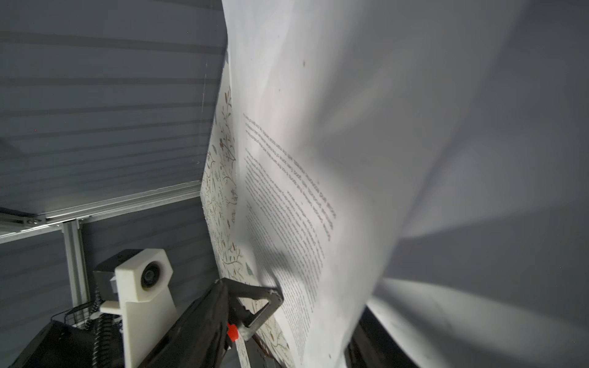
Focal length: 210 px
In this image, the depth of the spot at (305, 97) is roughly 3.9 inches.
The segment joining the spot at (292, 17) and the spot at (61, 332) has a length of 11.7 inches.
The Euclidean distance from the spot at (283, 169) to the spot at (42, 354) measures 9.5 inches.
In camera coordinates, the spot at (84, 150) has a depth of 14.5 inches.
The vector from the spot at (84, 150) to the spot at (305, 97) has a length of 17.9 inches.
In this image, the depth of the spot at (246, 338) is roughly 8.9 inches.
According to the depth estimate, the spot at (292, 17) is 3.7 inches from the camera.
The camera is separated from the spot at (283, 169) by 5.5 inches.
